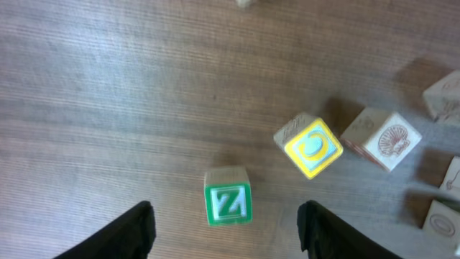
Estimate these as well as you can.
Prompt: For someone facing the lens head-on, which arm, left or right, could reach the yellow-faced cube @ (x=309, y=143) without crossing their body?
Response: left

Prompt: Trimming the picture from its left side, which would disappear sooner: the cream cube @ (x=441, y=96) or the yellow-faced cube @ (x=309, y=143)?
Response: the yellow-faced cube

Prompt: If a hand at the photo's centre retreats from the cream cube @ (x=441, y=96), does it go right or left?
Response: left

